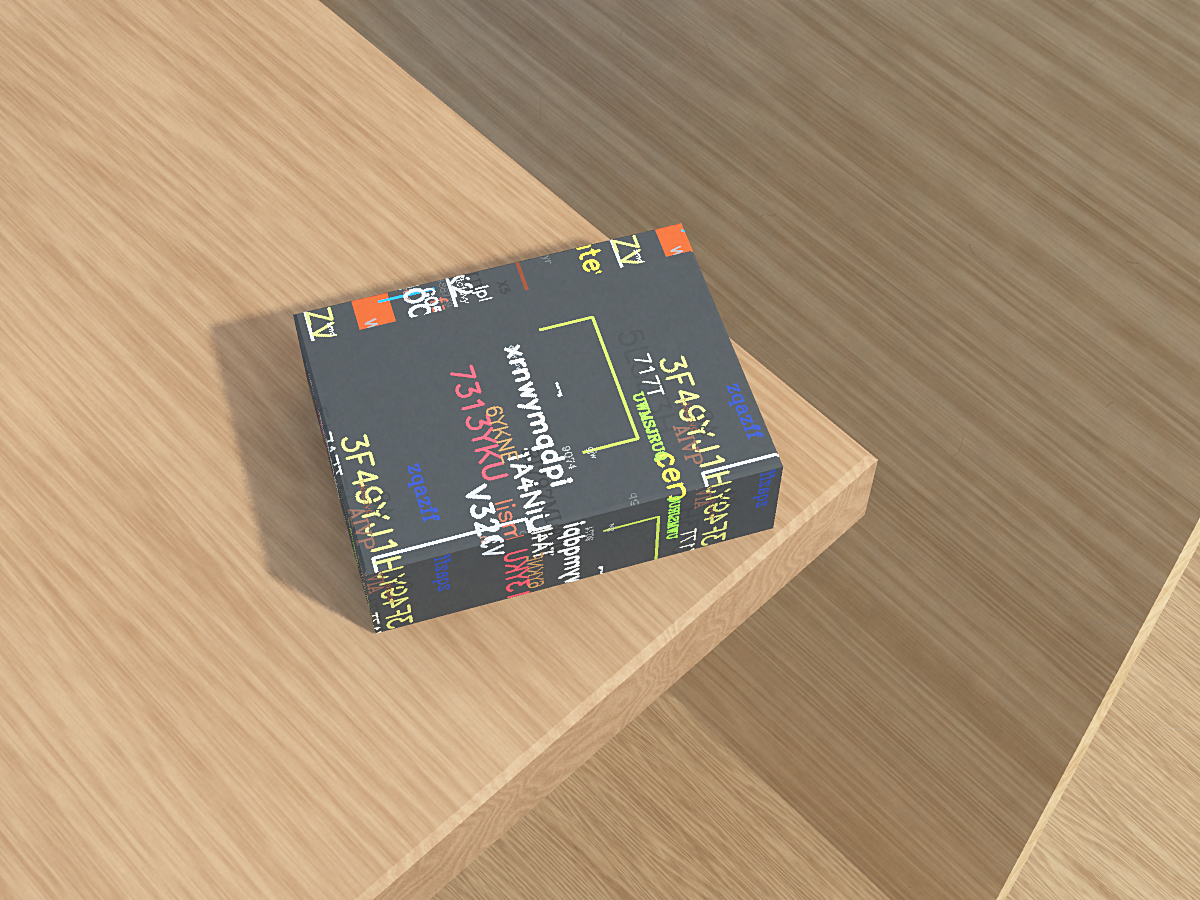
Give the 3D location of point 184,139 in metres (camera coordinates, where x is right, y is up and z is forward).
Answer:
(-0.111, 0.083, 0.509)

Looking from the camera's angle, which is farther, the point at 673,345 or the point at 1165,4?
the point at 1165,4

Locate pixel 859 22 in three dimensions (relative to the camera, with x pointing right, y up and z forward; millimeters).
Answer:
(106, 175, 783)

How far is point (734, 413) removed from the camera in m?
0.428

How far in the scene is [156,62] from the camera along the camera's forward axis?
1.719 feet

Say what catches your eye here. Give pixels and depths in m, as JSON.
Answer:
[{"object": "box", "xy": [536, 425], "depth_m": 0.426}]

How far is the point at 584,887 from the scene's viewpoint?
136.0 cm

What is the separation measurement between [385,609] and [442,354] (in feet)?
0.197

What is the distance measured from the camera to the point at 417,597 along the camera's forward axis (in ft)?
1.382

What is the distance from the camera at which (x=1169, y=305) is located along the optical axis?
0.744 metres

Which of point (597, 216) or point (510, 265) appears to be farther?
point (597, 216)

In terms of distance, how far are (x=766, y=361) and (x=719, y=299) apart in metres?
0.041

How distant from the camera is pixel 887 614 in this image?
1.089 m

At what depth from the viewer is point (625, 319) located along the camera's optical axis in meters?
0.442

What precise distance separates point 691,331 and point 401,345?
0.219ft

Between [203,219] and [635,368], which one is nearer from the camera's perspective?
[635,368]

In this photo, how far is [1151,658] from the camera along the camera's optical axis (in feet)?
4.791

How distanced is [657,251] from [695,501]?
0.066 meters
